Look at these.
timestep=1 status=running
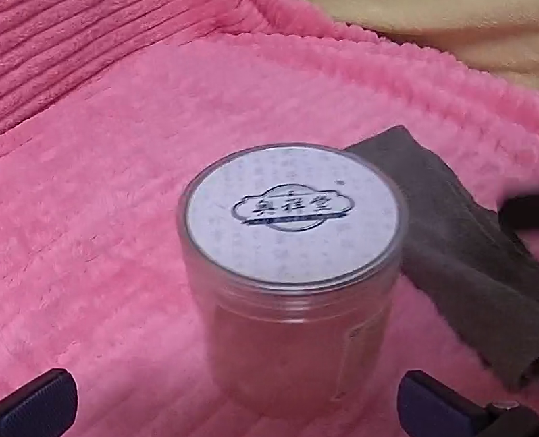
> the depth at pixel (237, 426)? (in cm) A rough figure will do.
around 21 cm
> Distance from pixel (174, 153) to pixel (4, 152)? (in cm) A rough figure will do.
around 15 cm
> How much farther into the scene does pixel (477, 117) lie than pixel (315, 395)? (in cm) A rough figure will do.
around 20 cm
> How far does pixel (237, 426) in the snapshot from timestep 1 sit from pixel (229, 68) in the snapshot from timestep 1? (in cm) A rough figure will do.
around 37 cm
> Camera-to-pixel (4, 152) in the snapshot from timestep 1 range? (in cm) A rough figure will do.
around 39 cm
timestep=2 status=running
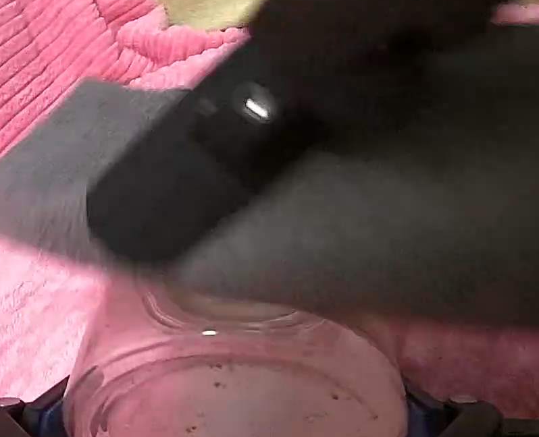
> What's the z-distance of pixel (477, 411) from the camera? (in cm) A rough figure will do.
around 9 cm
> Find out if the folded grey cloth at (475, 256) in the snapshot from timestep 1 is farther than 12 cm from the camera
yes
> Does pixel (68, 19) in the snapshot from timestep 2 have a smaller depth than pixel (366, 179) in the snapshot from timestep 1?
no
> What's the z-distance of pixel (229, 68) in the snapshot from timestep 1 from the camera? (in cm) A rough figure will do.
around 50 cm
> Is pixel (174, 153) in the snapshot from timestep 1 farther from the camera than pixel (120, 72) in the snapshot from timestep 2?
no
